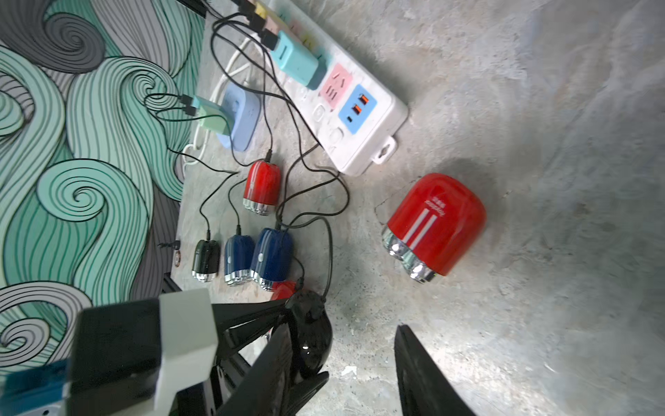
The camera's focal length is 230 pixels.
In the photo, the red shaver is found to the right of the gripper.
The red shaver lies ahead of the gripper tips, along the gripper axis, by 7 cm.
